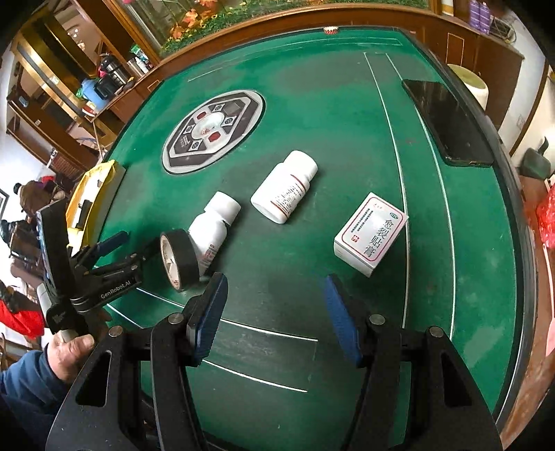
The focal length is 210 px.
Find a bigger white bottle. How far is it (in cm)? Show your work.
Pixel: (284, 187)
Opposite edges: (263, 215), (309, 156)
Apparent size = √((309 − 263)² + (215 − 156)²) = 75 px
Physical size ≈ 6.4 cm
Distance = focal length × physical size / apparent size = 210 × 6.4 / 75 = 17.9 cm
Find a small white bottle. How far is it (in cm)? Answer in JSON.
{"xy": [213, 231], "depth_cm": 18.2}
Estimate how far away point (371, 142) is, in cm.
19.5
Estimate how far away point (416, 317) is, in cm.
12.4
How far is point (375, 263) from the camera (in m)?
0.120
